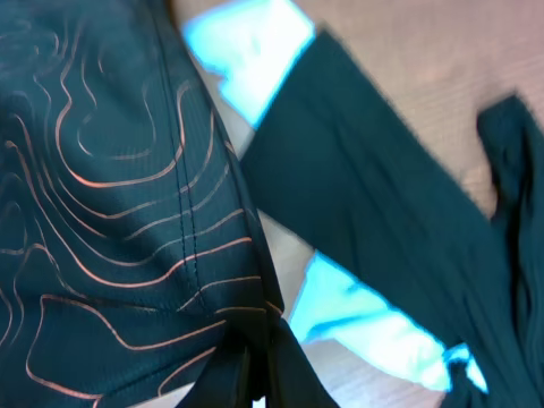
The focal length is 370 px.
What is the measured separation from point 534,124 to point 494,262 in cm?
15.0

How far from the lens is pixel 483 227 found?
0.398 meters

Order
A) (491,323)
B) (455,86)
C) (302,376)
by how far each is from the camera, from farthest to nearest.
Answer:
(455,86) > (491,323) > (302,376)

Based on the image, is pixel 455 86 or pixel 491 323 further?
pixel 455 86

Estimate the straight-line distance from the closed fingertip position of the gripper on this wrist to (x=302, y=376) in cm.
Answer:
3.4

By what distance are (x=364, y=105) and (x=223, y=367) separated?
0.390 metres

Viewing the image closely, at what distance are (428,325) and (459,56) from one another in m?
0.309

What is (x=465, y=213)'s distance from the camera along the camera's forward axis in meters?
0.400

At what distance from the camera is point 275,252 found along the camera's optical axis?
16.63 inches

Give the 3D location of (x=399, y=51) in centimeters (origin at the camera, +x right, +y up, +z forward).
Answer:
(14.8, 17.7, 43.1)

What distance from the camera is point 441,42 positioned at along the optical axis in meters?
0.432

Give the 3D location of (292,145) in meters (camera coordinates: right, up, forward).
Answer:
(0.023, 0.066, 0.418)

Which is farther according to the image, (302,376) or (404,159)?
(404,159)

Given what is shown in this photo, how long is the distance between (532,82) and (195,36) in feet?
1.290

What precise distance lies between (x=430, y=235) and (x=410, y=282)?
0.181 feet

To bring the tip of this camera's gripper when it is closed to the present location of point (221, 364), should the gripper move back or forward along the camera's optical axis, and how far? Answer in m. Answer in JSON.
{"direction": "back", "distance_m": 0.028}

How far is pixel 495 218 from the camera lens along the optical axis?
0.406 metres

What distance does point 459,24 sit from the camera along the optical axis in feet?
1.424

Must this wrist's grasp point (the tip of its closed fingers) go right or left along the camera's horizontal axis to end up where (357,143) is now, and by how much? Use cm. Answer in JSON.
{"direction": "right", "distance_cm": 9.8}

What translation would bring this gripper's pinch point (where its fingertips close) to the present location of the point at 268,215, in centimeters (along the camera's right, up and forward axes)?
(-0.1, 2.1, 32.7)

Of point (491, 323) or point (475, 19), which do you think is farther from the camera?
point (475, 19)

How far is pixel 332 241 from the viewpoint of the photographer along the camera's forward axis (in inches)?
16.30

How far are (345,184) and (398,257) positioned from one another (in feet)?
0.321

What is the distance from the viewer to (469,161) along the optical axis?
0.423 meters

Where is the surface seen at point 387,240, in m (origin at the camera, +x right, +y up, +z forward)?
(0.124, -0.040, 0.403)

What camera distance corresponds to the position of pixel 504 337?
0.381 metres

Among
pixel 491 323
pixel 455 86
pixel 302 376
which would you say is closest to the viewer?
pixel 302 376
